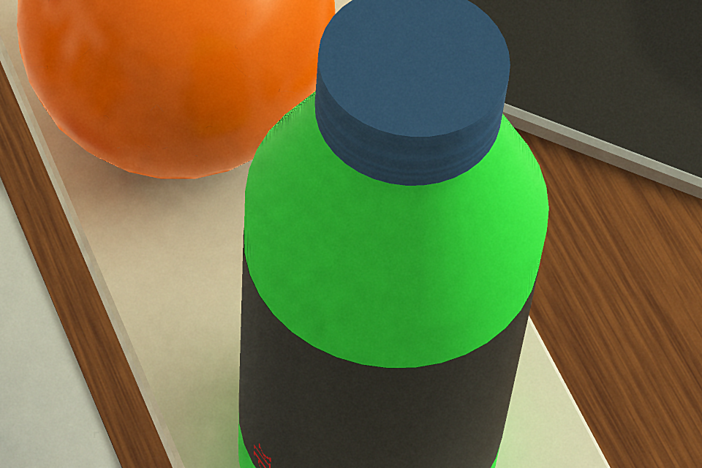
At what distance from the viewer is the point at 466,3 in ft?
1.240

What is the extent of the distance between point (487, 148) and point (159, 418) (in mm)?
128

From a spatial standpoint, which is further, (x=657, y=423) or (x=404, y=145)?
(x=657, y=423)

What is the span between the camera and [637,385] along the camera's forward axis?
63.7 cm

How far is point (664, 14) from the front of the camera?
69.9 centimetres

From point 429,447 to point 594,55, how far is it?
0.933 feet

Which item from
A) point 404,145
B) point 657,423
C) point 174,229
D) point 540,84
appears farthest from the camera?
point 540,84

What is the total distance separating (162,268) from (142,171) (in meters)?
0.022

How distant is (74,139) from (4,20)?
0.177 ft

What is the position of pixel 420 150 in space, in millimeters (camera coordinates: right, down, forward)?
(11, -13, 366)

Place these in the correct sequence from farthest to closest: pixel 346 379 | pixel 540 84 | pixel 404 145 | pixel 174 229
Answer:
pixel 540 84 > pixel 174 229 > pixel 346 379 > pixel 404 145

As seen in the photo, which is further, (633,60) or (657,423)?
(633,60)

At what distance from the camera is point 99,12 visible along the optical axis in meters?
0.465

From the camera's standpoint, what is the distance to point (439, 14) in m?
0.376

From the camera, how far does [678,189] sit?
67.2cm

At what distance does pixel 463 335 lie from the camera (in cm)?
39.5

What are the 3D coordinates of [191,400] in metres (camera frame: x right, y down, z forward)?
(-0.032, 0.033, 0.480)

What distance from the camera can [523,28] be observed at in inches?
27.29

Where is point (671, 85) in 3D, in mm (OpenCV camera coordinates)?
(92, -43, 684)

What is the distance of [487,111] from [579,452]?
0.427 ft

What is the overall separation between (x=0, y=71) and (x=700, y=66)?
20.2cm

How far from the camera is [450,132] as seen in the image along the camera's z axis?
0.364 m
